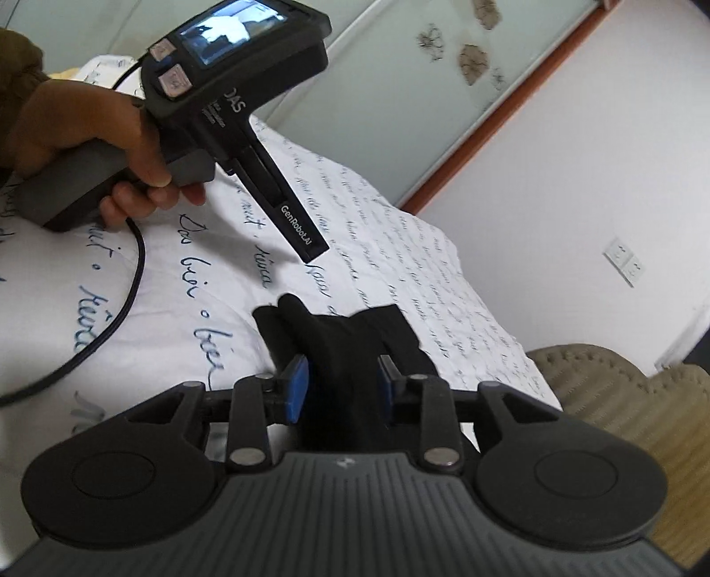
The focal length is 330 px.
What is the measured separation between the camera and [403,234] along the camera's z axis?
2.273 feet

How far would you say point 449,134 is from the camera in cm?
118.4

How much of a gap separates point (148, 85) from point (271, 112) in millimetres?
805

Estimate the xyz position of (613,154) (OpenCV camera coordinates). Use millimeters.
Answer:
(1011, -496, 879)

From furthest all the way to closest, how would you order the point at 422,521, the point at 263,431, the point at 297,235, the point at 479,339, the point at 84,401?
1. the point at 479,339
2. the point at 297,235
3. the point at 84,401
4. the point at 263,431
5. the point at 422,521

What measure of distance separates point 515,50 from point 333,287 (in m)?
1.298

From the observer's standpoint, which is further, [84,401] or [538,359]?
[538,359]

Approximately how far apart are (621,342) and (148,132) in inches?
49.97

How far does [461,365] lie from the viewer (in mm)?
434

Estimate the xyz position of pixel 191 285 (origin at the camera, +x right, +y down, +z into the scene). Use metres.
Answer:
(-0.103, 0.001, 0.199)

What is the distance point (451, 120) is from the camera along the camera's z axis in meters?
1.130

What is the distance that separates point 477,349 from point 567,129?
109.0 cm

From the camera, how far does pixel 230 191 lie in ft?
1.032

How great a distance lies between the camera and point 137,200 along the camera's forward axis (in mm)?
163

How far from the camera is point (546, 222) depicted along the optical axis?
104.4 cm

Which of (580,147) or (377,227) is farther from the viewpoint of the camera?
(580,147)

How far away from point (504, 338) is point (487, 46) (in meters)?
1.019

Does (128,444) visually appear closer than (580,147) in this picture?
Yes

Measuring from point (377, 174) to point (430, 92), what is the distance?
0.374m

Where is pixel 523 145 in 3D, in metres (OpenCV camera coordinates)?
(0.710, -0.560, 1.115)

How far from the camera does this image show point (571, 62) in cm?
96.0

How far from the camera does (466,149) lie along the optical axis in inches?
48.54

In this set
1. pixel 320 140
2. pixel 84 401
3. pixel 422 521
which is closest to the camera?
pixel 422 521
